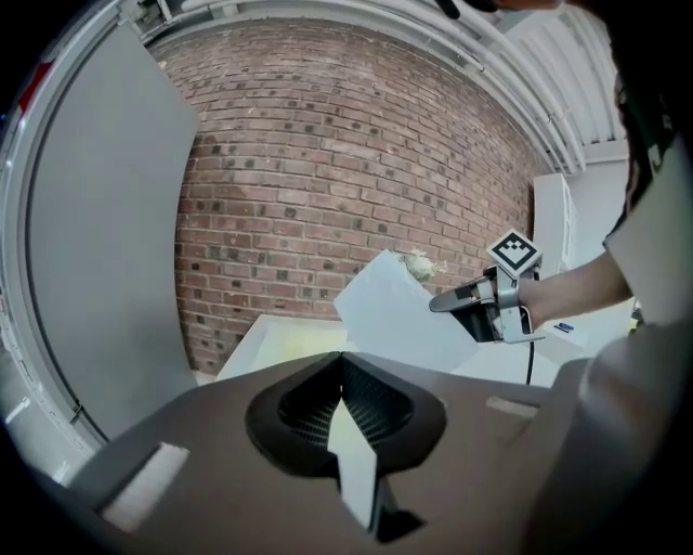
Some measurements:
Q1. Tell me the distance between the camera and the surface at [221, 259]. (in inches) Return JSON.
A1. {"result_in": 21.5}

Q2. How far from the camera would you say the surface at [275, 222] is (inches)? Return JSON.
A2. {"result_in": 22.2}

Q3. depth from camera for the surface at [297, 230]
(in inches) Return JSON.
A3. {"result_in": 23.0}

